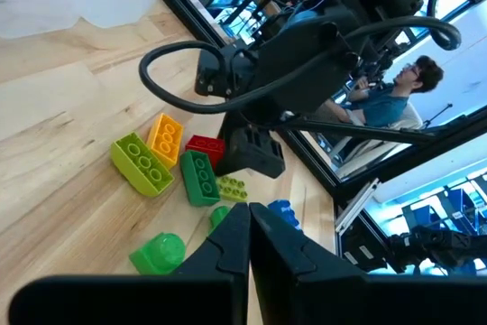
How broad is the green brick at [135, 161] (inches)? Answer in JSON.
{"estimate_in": 1.4}
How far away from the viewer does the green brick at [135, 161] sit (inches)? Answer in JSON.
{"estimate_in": 11.1}
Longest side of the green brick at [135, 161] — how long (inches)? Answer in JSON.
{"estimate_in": 2.5}
